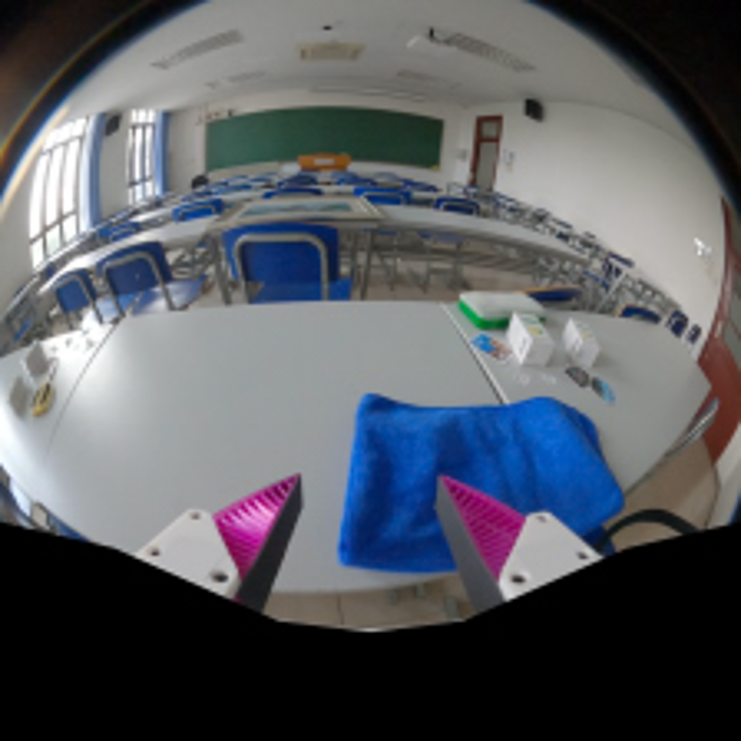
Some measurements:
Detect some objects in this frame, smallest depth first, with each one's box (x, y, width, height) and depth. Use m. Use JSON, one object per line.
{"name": "blue towel", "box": [337, 394, 288, 178], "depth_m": 0.243}
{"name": "white small box", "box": [506, 314, 50, 53], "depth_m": 0.347}
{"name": "white small box", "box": [562, 318, 37, 49], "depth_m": 0.371}
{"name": "blue chair", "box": [523, 284, 63, 24], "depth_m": 0.565}
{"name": "blue chair", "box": [222, 222, 129, 82], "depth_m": 0.828}
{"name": "blue chair", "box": [172, 198, 53, 24], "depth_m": 1.453}
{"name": "blue chair", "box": [354, 185, 56, 20], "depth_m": 1.647}
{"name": "blue chair", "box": [433, 195, 47, 20], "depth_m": 1.740}
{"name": "brown door", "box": [470, 116, 33, 76], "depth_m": 4.380}
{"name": "green chalkboard", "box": [205, 106, 238, 66], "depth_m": 4.504}

